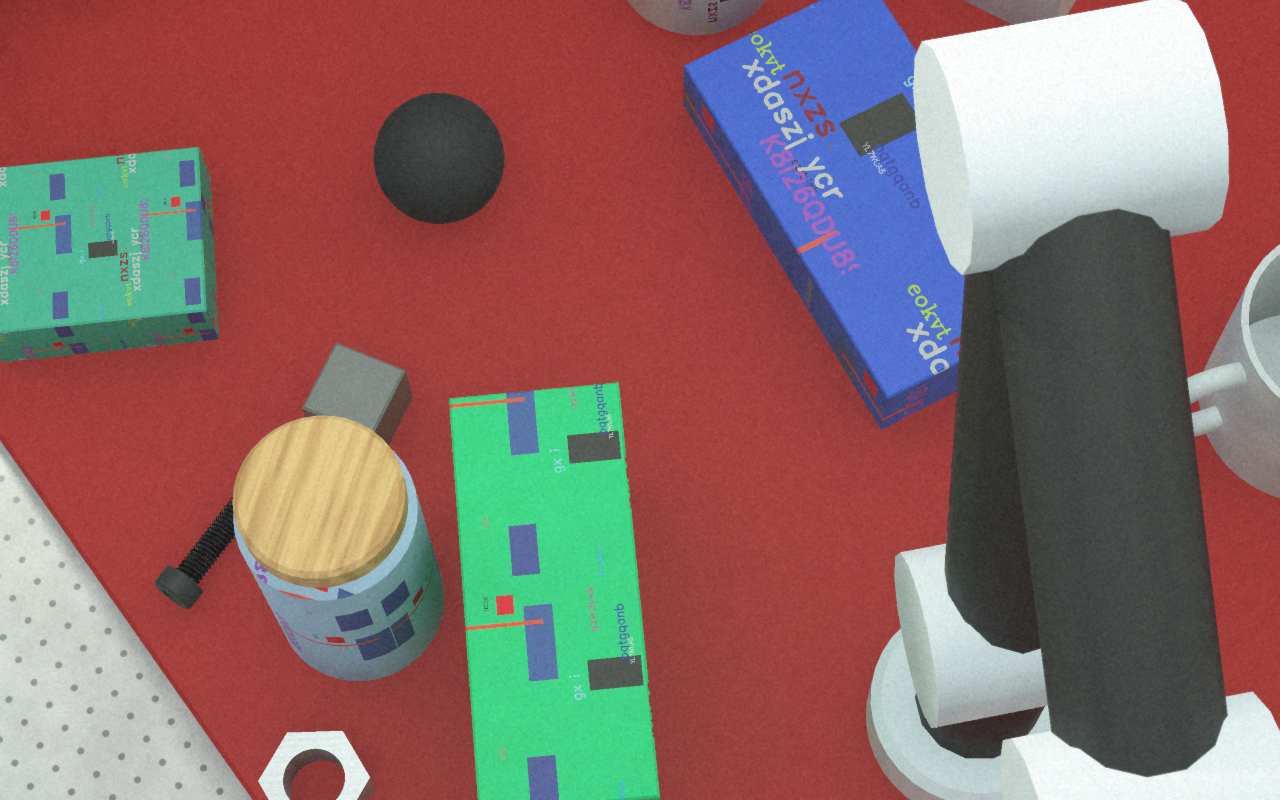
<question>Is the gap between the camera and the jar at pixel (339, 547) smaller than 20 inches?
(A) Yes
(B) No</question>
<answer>B</answer>
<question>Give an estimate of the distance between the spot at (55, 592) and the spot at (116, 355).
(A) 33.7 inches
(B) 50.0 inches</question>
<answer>A</answer>
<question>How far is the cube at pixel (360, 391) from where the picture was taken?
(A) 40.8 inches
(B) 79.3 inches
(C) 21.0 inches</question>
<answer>A</answer>
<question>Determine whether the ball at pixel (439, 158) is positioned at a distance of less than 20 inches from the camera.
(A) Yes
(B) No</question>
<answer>B</answer>
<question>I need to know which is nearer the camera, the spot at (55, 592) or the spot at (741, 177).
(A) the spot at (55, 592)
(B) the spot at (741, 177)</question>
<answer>B</answer>
